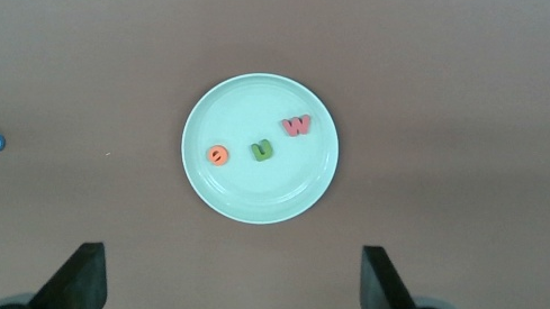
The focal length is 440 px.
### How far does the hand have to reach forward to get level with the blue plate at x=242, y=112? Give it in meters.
0.398 m

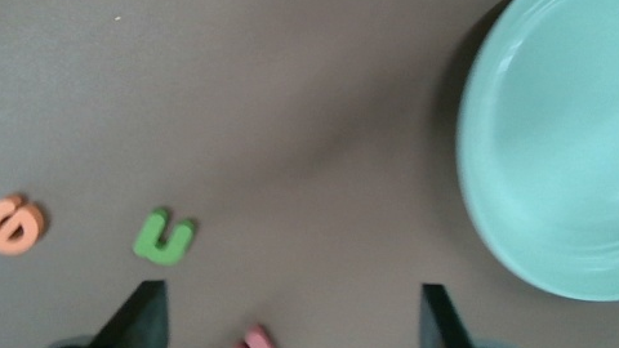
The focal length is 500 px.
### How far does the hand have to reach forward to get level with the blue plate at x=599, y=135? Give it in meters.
0.115 m

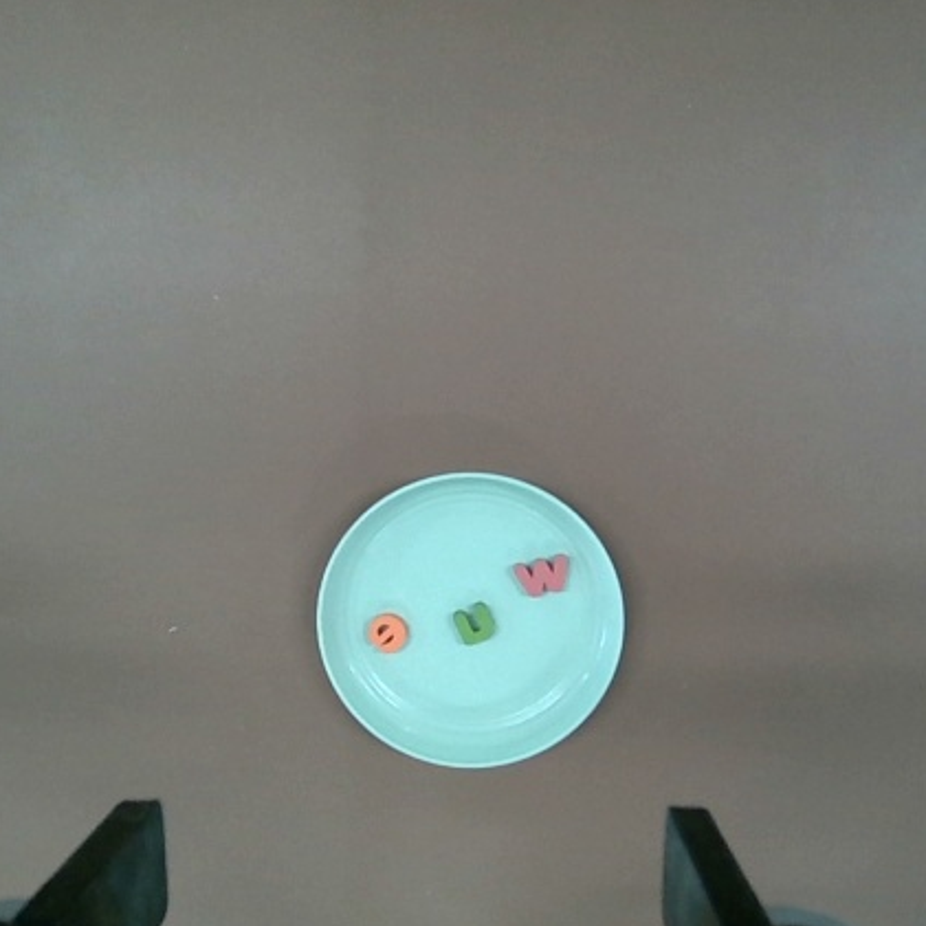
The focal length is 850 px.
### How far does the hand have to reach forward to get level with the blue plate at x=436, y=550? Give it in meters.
0.397 m

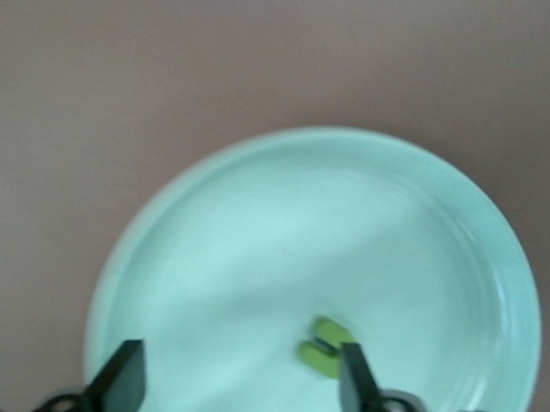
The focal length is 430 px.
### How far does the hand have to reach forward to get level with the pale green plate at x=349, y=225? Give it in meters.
0.043 m

